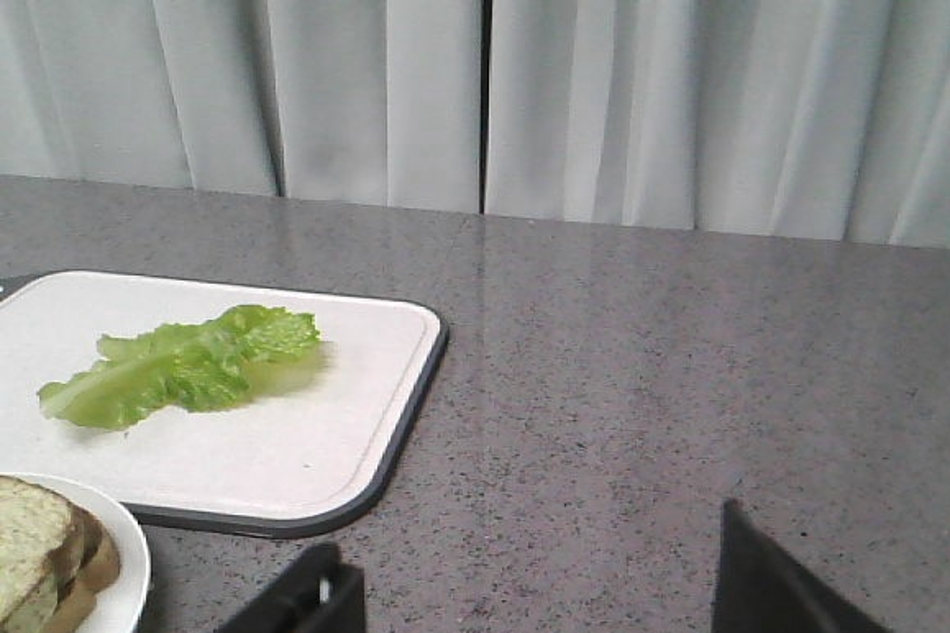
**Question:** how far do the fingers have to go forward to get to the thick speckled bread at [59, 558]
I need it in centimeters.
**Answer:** 17.3

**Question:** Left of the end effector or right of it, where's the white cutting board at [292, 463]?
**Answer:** left

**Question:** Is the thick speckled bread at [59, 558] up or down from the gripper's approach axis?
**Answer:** down

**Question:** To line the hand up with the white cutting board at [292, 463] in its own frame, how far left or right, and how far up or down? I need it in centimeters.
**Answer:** left 12.5, then down 12.2

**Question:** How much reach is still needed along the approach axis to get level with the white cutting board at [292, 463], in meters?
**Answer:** 0.283

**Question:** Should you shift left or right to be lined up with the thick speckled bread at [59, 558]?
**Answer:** left

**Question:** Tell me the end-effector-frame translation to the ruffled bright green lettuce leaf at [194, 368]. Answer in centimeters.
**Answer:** left 19.7, then down 9.3, then forward 34.8

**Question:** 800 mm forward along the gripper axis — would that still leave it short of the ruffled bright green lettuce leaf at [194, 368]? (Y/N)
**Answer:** N.

